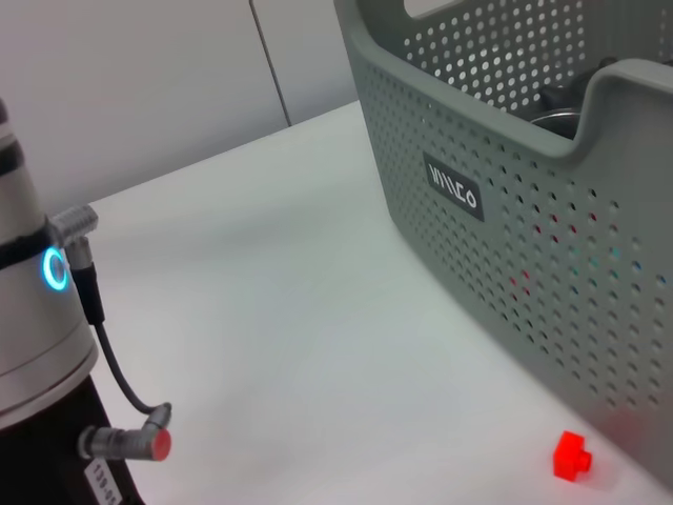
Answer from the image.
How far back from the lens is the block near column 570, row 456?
28.5 cm.
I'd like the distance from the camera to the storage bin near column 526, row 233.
27.0 cm or so.
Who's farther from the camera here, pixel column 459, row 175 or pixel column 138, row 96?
I'd go with pixel column 138, row 96.
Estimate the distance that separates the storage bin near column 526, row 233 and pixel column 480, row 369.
approx 11.1 cm
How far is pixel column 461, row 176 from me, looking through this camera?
Depth: 30.2 cm.
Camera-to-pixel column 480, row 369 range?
35.4 cm from the camera.
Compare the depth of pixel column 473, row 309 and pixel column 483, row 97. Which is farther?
My answer is pixel column 483, row 97.
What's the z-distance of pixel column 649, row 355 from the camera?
Looks like 23.4 cm.
